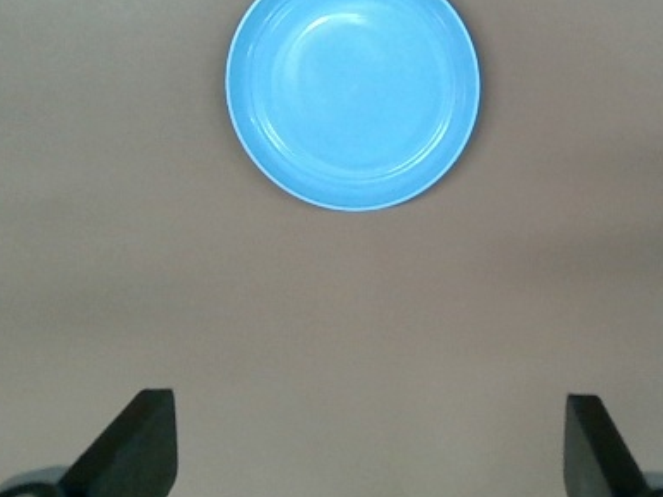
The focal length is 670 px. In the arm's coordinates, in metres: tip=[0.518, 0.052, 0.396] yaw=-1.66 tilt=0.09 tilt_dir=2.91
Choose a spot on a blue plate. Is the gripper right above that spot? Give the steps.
Blue plate: at (352, 76)
Where the gripper would land: (407, 139)
Gap right in the picture ≈ -0.044 m
Gap up in the picture ≈ 0.051 m
Picture right, in the arm's axes = (cos(yaw), sin(yaw)) = (cos(-1.66), sin(-1.66)) = (-0.089, -0.996)
Picture up, in the arm's axes = (-sin(yaw), cos(yaw)) = (0.996, -0.089)
Move = gap right × picture right + gap up × picture up = -0.044 × (-0.089, -0.996) + 0.051 × (0.996, -0.089) = (0.055, 0.039) m
Goal = tip + move = (0.518, 0.052) + (0.055, 0.039) = (0.573, 0.091) m
Length of the move = √(0.055² + 0.039²) = 0.067 m
Lined up (within 0.02 m)? 0.067 ≥ 0.02, so no
